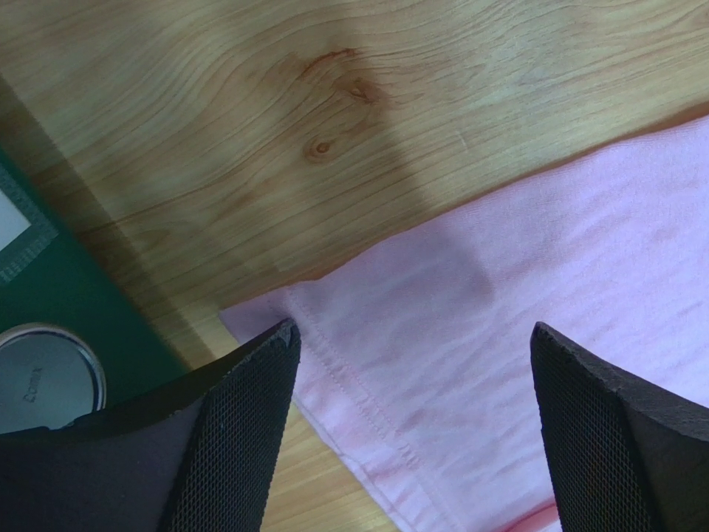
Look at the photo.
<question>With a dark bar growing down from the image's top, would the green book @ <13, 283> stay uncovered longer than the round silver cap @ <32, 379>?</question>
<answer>no</answer>
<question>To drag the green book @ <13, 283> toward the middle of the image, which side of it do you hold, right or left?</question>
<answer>right</answer>
